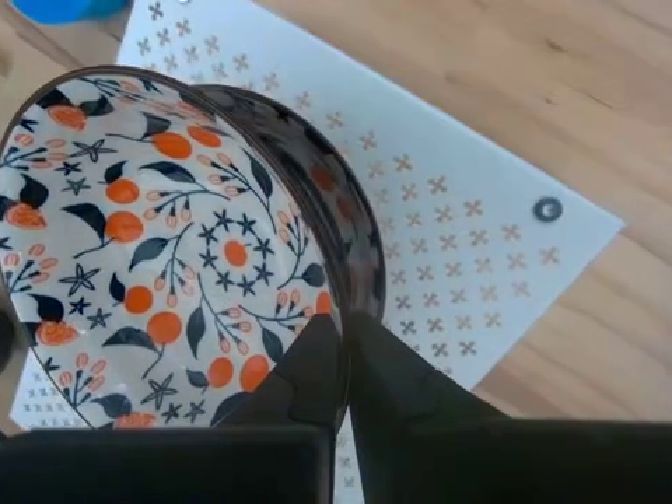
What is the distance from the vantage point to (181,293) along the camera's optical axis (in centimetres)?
15.9

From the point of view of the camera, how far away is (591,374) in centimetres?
30.8

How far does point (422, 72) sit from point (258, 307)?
21.8 cm

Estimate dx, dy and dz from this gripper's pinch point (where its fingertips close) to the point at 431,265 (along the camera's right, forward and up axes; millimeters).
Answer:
(37, 78, 14)

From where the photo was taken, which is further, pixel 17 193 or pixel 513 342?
pixel 513 342

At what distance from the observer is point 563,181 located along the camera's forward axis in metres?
0.288

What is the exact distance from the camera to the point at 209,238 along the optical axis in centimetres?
15.4

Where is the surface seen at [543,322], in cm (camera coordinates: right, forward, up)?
(13.5, 30.9, -4.6)

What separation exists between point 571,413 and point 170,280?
0.288 metres

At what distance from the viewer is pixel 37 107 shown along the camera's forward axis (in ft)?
0.391

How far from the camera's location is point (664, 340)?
290 millimetres

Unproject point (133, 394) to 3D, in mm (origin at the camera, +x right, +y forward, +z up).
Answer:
(-69, 147, -48)

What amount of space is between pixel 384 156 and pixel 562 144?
15.9cm

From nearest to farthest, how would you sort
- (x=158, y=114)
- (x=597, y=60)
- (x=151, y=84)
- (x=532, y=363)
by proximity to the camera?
(x=151, y=84) → (x=158, y=114) → (x=597, y=60) → (x=532, y=363)

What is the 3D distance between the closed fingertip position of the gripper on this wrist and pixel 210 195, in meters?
0.070

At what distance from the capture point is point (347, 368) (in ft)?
0.302

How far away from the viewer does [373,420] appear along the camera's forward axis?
0.255ft

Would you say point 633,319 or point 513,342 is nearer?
point 513,342

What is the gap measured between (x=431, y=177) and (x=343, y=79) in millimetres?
52

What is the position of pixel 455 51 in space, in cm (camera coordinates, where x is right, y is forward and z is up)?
(7.5, 29.3, 12.7)

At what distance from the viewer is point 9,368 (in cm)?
50.5

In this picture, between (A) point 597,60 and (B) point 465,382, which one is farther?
(A) point 597,60

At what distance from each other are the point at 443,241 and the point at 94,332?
0.442ft

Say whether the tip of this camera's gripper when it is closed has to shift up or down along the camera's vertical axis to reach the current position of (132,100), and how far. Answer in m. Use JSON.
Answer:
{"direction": "up", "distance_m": 0.061}

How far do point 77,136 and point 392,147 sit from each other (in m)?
0.112

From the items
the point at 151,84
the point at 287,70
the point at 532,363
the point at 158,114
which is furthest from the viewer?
the point at 532,363

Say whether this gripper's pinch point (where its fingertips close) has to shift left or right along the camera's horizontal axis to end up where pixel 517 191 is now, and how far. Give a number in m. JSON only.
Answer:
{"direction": "right", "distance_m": 0.065}
